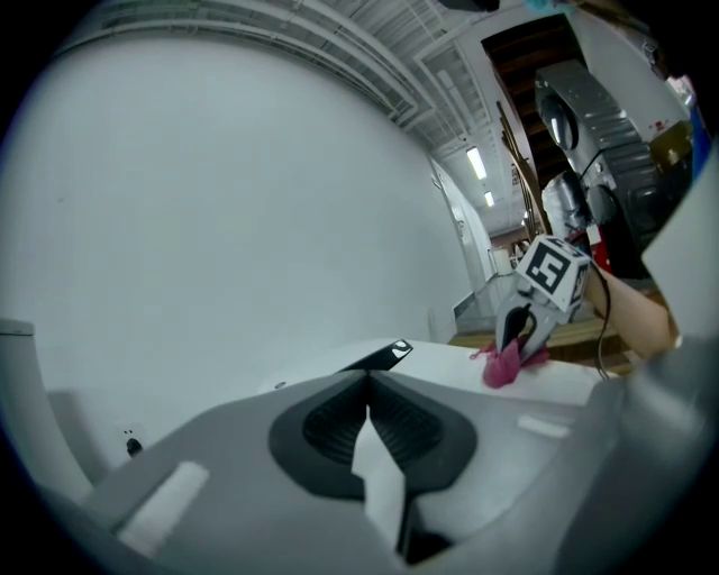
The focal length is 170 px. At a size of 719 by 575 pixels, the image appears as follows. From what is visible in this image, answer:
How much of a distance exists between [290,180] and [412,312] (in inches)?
29.76

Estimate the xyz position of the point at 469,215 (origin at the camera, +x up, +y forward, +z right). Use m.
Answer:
(1.384, 2.751, 2.004)

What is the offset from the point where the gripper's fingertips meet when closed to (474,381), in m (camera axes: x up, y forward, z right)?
(-0.089, 0.103, 0.163)

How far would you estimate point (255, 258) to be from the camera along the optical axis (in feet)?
1.261

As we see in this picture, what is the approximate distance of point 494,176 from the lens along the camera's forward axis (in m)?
2.772

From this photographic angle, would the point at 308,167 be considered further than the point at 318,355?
Yes

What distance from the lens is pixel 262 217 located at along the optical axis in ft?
1.354

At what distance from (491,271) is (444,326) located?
3.519 m

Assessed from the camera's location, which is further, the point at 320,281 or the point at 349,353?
the point at 320,281

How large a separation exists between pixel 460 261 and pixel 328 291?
1.572m

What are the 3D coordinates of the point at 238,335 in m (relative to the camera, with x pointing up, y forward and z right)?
(-0.106, 0.327, -0.280)

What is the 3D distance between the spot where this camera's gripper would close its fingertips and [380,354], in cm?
22.9

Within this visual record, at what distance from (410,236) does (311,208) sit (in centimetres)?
62.2

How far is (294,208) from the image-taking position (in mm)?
486

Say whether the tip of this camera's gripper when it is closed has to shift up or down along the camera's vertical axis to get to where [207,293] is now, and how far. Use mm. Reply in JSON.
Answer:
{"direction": "up", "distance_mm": 41}

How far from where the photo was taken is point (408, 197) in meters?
1.075

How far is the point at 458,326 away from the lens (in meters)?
1.180

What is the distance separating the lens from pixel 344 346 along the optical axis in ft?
1.506

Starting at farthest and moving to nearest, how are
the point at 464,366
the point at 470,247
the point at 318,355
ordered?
the point at 470,247 > the point at 318,355 > the point at 464,366

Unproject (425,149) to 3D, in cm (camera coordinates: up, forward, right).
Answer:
(192.4, 189.0, 86.7)

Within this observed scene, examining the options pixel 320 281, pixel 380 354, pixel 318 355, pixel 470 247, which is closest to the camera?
pixel 380 354

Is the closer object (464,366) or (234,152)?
(464,366)

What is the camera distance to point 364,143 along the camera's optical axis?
0.877m

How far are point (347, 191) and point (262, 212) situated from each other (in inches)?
15.50

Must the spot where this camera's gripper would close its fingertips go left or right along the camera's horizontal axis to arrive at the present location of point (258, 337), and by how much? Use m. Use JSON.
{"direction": "left", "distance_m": 0.252}

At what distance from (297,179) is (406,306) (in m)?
0.687

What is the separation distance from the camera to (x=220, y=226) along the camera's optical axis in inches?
13.22
